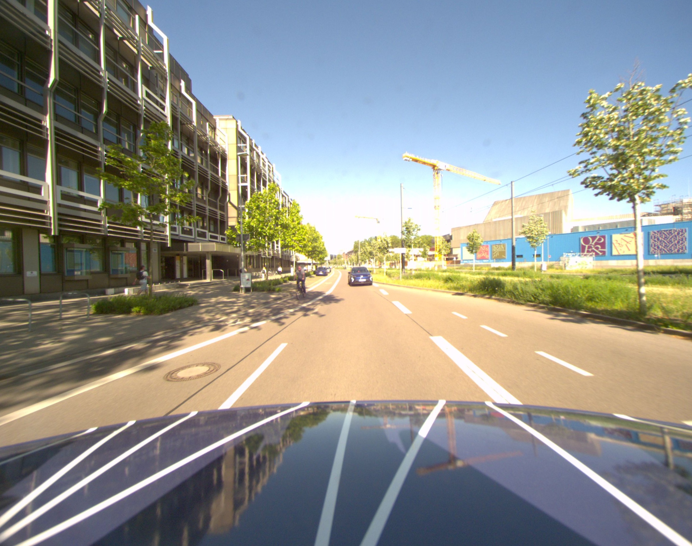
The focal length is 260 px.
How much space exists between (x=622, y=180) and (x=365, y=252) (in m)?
50.2

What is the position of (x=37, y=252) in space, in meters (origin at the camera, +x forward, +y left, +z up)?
(12.80, 14.43, 0.99)

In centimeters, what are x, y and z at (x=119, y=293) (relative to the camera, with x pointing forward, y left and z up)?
(1665, 1386, -125)

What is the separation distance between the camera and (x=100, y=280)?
51.9 ft

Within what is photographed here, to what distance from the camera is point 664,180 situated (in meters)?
5.73

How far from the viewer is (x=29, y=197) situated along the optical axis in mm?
11593

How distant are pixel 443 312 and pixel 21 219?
57.2ft

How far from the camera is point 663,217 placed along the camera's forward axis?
76.6 meters

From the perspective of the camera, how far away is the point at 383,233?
116 ft

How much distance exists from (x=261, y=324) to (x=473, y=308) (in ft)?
24.4

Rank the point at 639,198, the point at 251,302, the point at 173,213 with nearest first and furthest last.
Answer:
the point at 639,198
the point at 173,213
the point at 251,302

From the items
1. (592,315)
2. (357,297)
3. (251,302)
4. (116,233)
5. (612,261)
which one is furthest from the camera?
(612,261)

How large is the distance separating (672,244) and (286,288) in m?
69.6

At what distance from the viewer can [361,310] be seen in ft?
33.6

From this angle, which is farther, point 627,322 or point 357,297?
point 357,297

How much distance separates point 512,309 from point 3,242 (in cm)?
2090

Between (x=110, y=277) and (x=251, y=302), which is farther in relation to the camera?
(x=110, y=277)

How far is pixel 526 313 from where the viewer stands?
830 centimetres

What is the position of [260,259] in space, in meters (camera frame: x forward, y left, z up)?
(42.26, 13.41, 2.15)

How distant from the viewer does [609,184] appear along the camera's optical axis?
634 centimetres

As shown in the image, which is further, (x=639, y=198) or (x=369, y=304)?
(x=369, y=304)

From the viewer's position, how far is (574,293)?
8.31m

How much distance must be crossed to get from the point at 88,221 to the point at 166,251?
7695 mm
